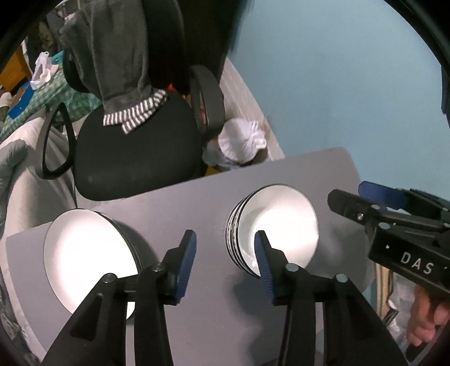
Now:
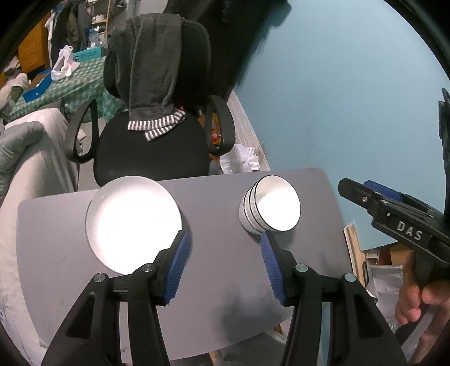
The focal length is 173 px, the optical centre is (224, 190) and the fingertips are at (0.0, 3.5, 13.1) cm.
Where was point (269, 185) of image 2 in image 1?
[269, 197]
